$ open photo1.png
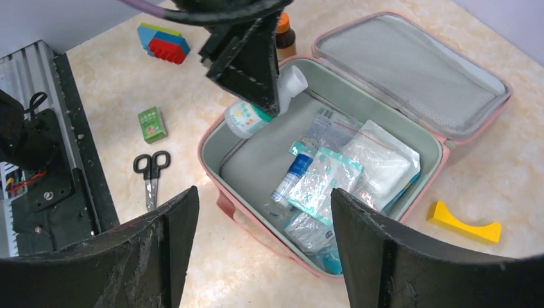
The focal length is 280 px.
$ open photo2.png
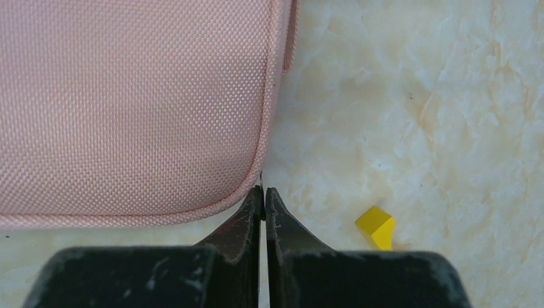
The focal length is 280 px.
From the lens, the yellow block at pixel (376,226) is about 233 mm away.
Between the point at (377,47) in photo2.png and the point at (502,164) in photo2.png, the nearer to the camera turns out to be the point at (377,47) in photo2.png.
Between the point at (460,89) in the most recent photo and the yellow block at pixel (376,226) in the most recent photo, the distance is 148 mm.
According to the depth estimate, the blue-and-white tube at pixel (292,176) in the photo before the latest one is 378 mm from the camera.
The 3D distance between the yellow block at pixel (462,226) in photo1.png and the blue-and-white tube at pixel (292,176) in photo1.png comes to 221 mm.
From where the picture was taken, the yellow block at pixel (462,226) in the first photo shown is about 341 mm away.
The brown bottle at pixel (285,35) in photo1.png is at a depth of 431 mm.
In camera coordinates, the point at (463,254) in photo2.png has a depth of 301 mm.
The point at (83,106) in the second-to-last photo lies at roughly 530 mm from the camera.
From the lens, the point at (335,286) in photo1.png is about 356 mm away.
